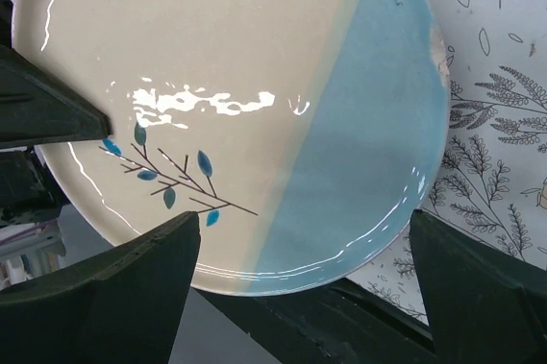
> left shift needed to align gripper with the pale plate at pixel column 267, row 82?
yes
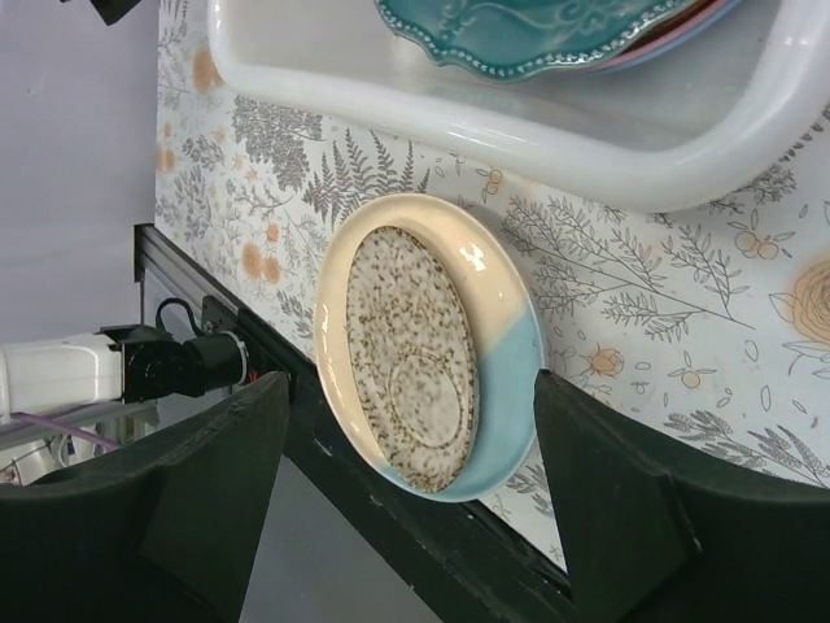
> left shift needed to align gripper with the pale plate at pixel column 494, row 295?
no
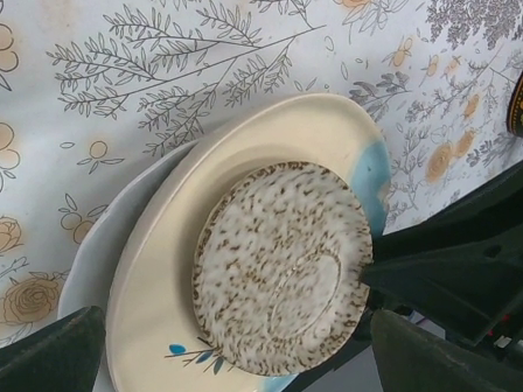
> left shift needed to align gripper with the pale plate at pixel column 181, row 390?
yes
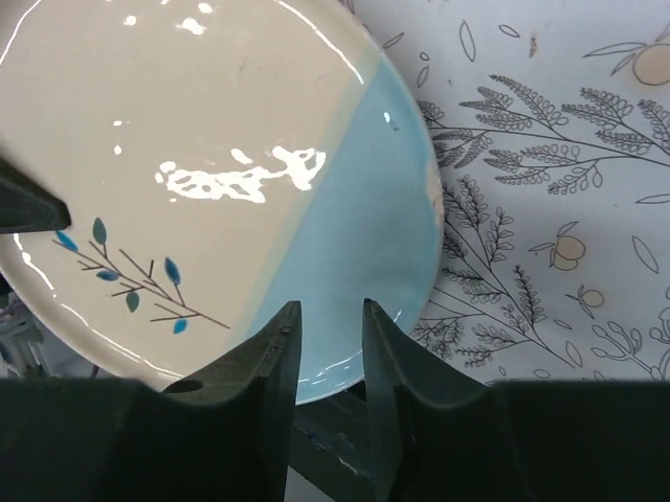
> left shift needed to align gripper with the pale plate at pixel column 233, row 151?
yes
